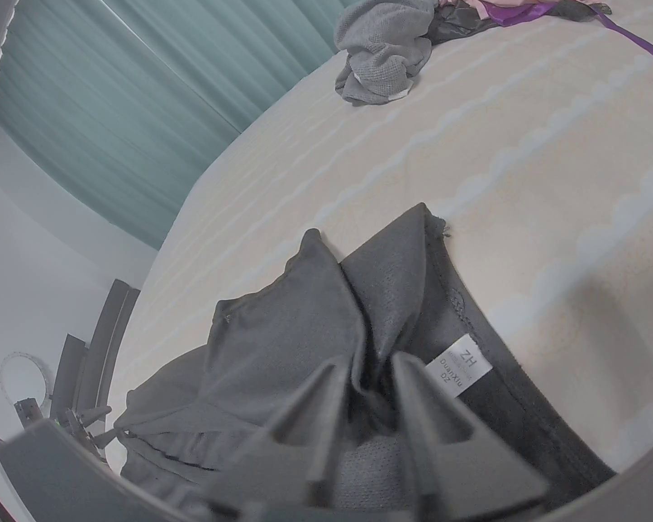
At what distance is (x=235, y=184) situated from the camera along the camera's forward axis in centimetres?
51.4

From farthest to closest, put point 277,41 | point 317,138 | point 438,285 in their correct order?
point 277,41, point 317,138, point 438,285

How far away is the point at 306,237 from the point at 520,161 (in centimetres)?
16.6

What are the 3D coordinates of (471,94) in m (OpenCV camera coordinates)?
(0.131, -0.153, 0.157)

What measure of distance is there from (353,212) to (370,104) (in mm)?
193

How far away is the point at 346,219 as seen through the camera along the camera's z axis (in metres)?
0.188

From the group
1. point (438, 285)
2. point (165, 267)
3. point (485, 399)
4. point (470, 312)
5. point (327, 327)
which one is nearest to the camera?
point (485, 399)

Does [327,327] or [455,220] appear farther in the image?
[327,327]

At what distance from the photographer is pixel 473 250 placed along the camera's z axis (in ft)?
0.357

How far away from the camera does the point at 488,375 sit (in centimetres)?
7.9

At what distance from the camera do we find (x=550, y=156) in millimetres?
91

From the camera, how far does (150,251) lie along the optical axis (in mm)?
2202

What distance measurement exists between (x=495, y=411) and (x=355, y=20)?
45.6 cm

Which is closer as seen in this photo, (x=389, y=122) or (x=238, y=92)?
(x=389, y=122)

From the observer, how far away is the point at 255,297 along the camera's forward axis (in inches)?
8.69

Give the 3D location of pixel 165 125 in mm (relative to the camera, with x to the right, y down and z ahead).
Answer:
(-1152, -888, 1323)

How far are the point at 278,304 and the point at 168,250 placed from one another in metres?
0.754

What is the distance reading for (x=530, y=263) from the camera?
0.279ft

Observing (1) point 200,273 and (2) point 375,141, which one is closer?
(2) point 375,141

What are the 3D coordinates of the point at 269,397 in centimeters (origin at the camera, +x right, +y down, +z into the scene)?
(-4.2, 9.6, 15.5)

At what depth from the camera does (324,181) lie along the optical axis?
0.243 m

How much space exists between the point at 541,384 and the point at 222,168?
98.0 centimetres

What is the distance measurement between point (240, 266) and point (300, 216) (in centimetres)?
10.0
